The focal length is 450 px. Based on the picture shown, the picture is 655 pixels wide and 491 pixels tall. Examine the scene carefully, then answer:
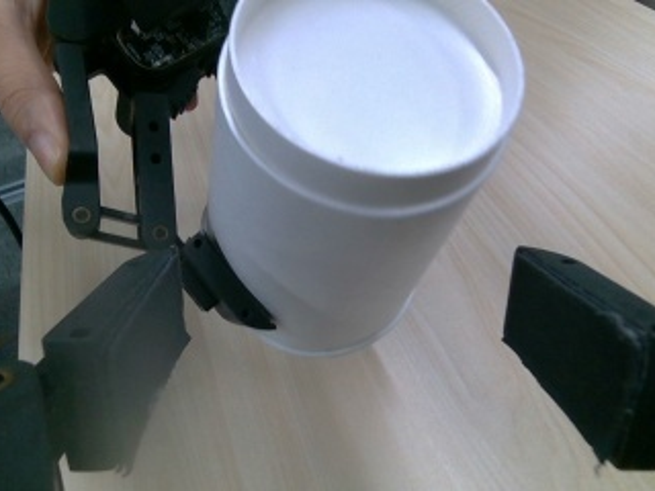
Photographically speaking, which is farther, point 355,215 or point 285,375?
point 285,375

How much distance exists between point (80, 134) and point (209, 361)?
6.37 inches

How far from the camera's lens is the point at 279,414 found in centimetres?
23.3

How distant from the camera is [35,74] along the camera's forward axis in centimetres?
13.1

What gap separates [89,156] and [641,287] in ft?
0.967

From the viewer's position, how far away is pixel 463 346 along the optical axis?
251 millimetres

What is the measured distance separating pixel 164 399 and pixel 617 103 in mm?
400

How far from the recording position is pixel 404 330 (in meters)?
0.259

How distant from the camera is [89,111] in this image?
12.6cm

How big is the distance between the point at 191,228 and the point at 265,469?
0.554ft

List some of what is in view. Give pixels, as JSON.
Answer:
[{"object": "cup", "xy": [355, 174]}]

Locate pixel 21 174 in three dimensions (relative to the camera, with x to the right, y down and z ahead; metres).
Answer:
(-0.958, -0.221, 1.338)

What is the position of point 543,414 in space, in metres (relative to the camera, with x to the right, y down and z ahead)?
(0.108, 0.085, 0.228)

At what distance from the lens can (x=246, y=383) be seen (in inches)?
9.59

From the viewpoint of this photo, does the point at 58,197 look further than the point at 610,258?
Yes

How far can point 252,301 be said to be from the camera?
0.145 metres

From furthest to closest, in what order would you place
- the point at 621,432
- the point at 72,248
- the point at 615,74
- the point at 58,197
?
the point at 615,74, the point at 58,197, the point at 72,248, the point at 621,432

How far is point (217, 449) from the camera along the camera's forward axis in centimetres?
22.4
